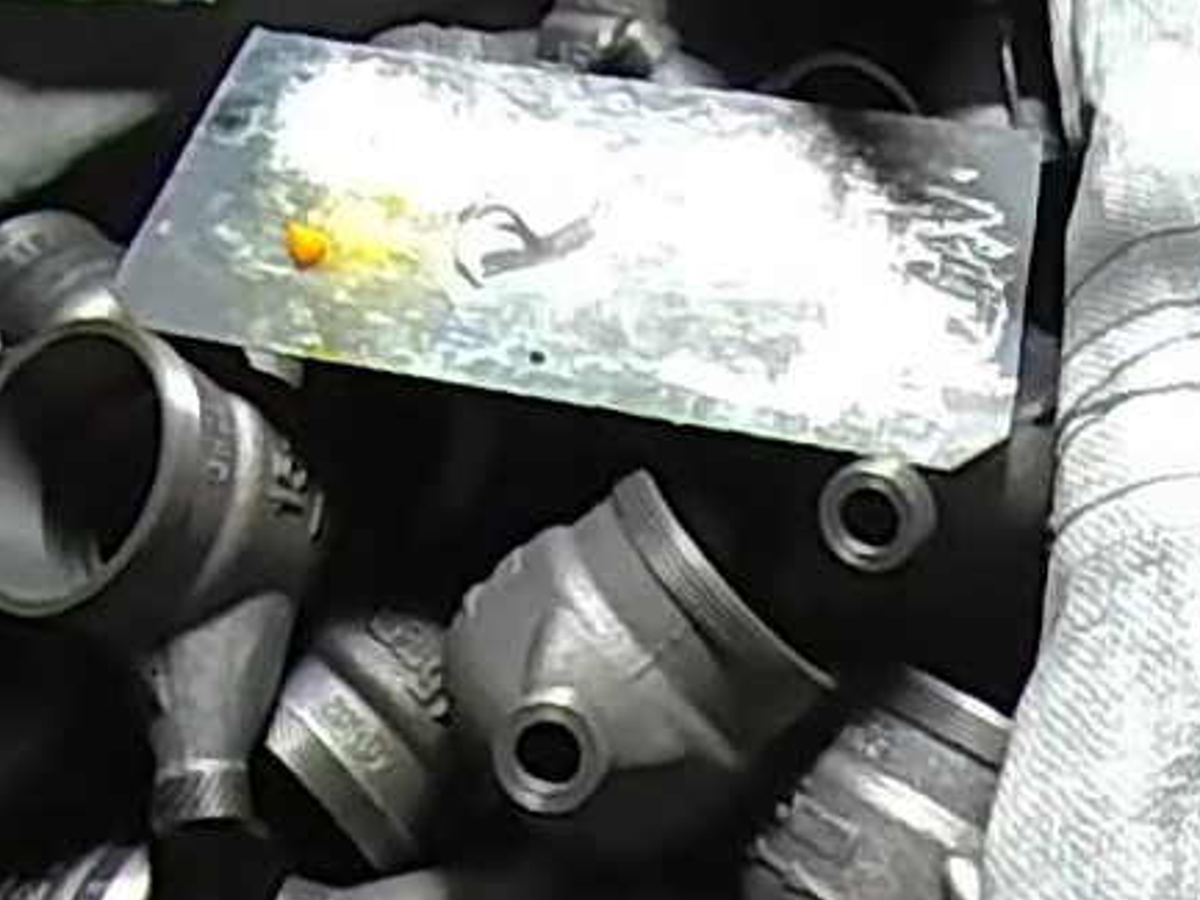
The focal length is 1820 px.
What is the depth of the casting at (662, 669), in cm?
45.8
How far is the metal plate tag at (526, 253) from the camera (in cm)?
49.7
